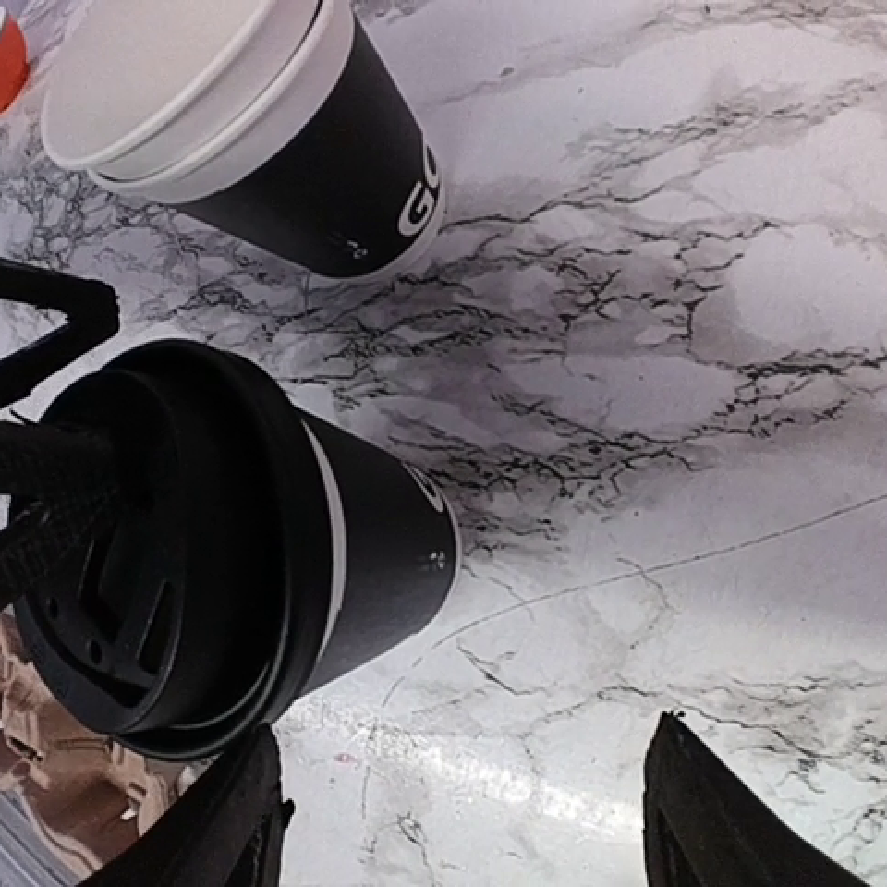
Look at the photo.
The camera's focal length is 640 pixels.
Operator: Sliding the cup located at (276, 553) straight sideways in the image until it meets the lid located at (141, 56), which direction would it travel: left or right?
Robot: left
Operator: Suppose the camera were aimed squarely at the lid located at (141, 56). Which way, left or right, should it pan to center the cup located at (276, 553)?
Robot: right
